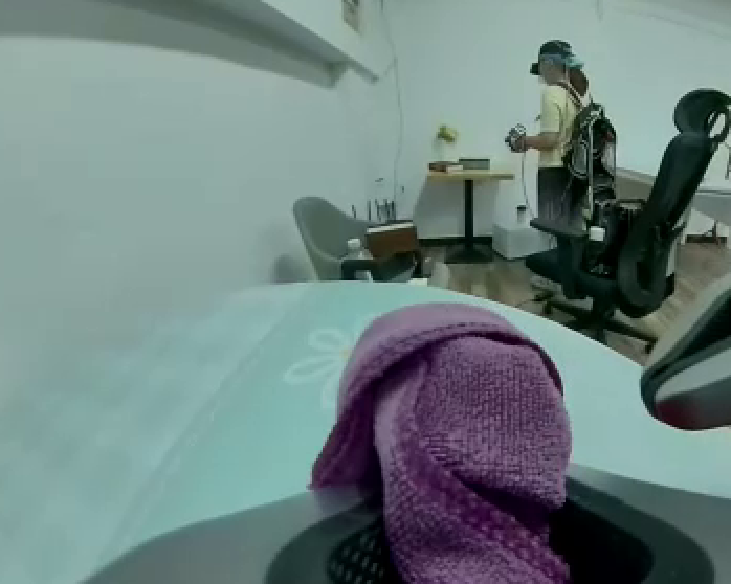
Operator: how far away is the spot at pixel (719,329) from the camera in this shot
a) 0.08 meters b) 0.13 meters
Robot: a)
Operator: I want the one farther from the camera, the spot at pixel (704,164) or the spot at pixel (629,53).
a) the spot at pixel (704,164) b) the spot at pixel (629,53)
Robot: b)
Operator: I'd like the distance from the camera to the spot at pixel (704,227).
a) 7.20 meters b) 3.63 meters c) 1.83 meters
Robot: c)
Operator: Could you estimate how far the spot at pixel (348,93) is from the camera?
a) 3.51 meters b) 1.96 meters
Robot: b)
Operator: How far into the scene is the spot at pixel (438,250), counting from the camera?
a) 2.59 meters b) 0.59 meters c) 0.97 meters d) 1.58 meters
Robot: a)
Operator: How far into the scene is the spot at pixel (537,109), counting from the camera?
a) 2.03 meters b) 1.09 meters
Robot: a)
Operator: Q: distance between the spot at pixel (719,329) and the spot at pixel (438,250)?
a) 2.57 meters b) 1.32 meters
Robot: a)
